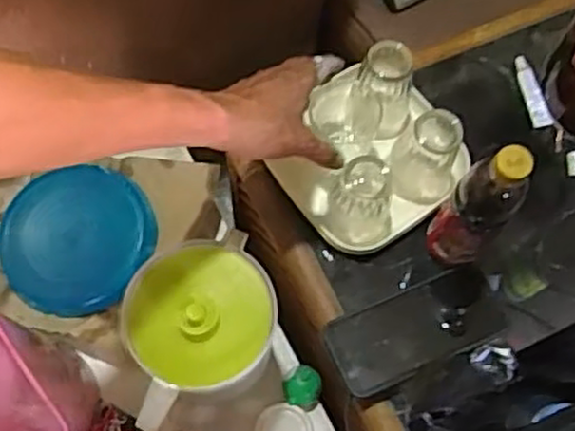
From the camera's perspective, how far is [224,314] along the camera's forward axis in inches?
25.39

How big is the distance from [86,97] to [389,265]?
370mm

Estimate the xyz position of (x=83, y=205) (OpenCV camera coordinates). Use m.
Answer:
(-0.233, -0.011, 0.824)

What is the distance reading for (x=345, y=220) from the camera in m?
0.70

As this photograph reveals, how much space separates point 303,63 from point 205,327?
0.25 meters

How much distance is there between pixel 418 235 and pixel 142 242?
1.059ft

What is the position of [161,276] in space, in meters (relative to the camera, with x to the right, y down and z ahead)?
(-0.116, 0.056, 0.660)

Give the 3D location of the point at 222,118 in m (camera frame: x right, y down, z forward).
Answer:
(-0.047, -0.071, 0.523)

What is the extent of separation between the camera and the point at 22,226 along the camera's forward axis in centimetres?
81.2

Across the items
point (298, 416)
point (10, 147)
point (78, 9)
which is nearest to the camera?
point (10, 147)

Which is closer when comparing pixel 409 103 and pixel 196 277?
pixel 196 277

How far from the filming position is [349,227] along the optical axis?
0.69 m

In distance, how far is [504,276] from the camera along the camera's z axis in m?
0.83

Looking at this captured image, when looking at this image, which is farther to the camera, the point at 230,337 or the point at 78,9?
the point at 78,9

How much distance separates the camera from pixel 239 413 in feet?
2.62

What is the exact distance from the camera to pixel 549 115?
76.6 centimetres

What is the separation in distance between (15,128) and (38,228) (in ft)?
1.44

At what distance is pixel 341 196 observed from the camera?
0.67 meters

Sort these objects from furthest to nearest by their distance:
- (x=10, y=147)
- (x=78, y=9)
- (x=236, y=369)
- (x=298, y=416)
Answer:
(x=298, y=416)
(x=78, y=9)
(x=236, y=369)
(x=10, y=147)

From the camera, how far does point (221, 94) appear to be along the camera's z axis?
54.9cm

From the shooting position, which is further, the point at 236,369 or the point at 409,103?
the point at 409,103

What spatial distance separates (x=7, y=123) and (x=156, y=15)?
0.43 metres

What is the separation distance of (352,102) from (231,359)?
28.6 centimetres
